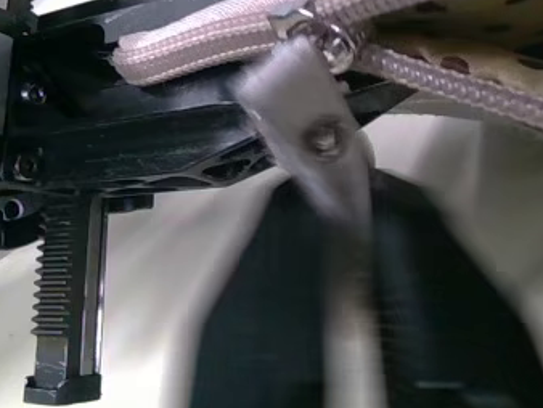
**What is the Euclidean distance between point (277, 32) and point (386, 198), in cm?**
2.4 centimeters.

**Which one is deeper in the image, point (74, 66) or point (277, 32)?**
Point (74, 66).

**How much depth separates point (386, 198) from point (201, 182), in cm?**
3.8 centimeters.

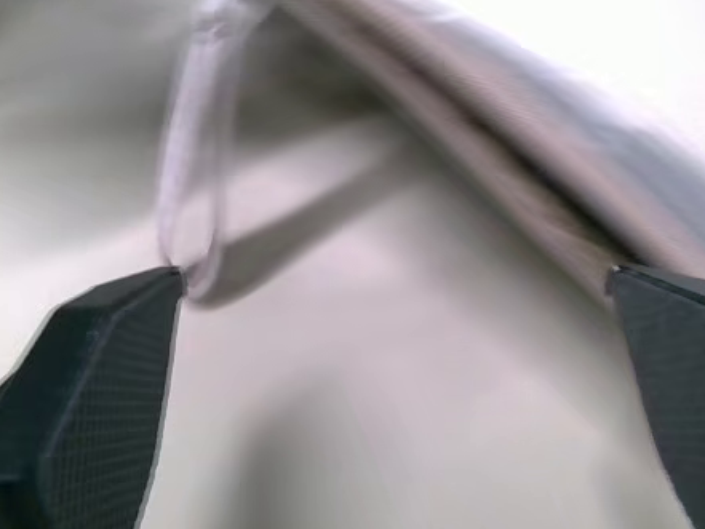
**What is the Euclidean distance between point (151, 390) and point (294, 238), in cm?**
8.9 centimeters.

**Which one is deeper in the image, point (294, 238) or point (151, 390)?**
Point (294, 238).

**How much depth separates point (112, 350) from point (290, 206), in cm?**
10.6 centimeters.

